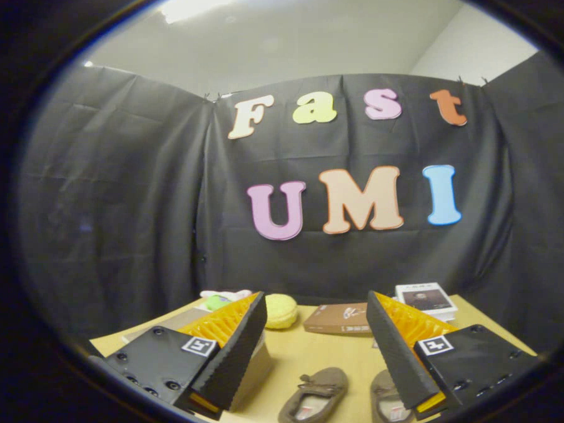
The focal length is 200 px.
1. camera to the spot at (175, 286) distance pls
94.7 cm.
2. Along the viewing direction, how far away is the brown book seen at (338, 319)?
52.4 cm.
3. Give an estimate of the distance between the brown book seen at (338, 319) and the yellow knitted ball seen at (281, 310).
17.8 cm.
4. Please compute the straight-line distance between the wooden table seen at (323, 358) and the spot at (278, 104).
140.6 cm.
